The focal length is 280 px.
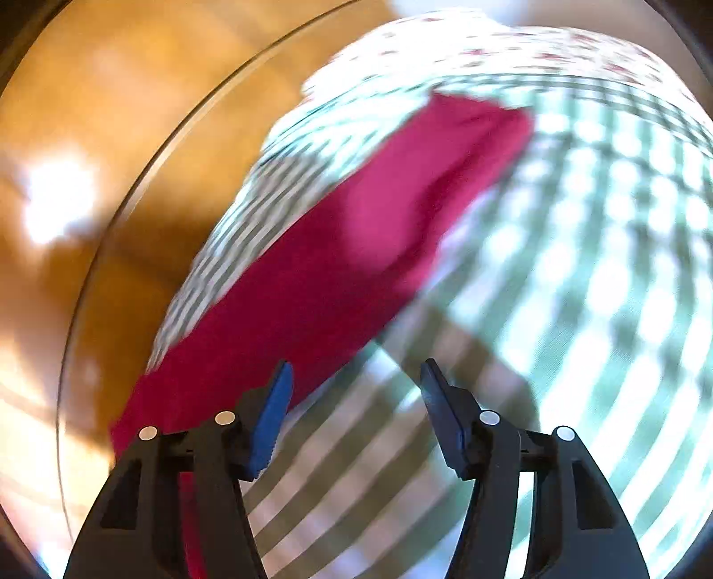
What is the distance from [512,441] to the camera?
0.205 feet

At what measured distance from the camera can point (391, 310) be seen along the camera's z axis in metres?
0.153

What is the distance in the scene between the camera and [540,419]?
0.092 m

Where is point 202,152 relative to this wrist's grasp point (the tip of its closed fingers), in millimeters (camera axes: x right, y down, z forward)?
(-219, -245, 178)

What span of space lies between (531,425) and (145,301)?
0.461m

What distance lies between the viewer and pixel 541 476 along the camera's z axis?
56mm

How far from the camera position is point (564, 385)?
92 mm

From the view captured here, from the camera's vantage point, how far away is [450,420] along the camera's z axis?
80mm

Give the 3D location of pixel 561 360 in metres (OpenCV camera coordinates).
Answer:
(0.092, 0.027, 0.097)

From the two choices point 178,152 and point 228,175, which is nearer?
point 178,152

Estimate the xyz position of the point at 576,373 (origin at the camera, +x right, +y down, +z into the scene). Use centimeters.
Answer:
(9.7, 3.2, 9.1)

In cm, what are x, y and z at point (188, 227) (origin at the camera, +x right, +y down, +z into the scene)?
(-24.4, -10.6, 34.2)

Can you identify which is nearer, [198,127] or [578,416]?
[578,416]

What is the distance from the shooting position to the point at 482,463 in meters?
0.061

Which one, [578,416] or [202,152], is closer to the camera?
[578,416]

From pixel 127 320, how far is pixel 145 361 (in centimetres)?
7.9

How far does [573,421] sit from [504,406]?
0.035 metres

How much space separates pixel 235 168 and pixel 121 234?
19.6 cm

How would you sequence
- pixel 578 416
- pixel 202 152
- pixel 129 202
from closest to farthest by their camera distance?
pixel 578 416 < pixel 129 202 < pixel 202 152

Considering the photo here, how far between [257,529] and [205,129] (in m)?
0.453

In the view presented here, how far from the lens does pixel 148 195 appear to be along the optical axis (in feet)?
0.914

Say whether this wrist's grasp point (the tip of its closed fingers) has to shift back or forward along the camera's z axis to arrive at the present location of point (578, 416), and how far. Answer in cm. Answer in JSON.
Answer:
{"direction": "back", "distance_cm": 4.7}

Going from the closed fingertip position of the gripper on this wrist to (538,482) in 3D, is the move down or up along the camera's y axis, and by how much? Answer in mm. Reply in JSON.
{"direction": "down", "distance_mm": 18}

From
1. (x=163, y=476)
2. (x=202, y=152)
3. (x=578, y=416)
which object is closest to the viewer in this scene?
(x=163, y=476)

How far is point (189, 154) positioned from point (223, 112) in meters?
0.079

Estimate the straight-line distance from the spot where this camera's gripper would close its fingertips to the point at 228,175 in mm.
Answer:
367

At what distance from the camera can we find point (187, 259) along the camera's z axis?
1.172ft
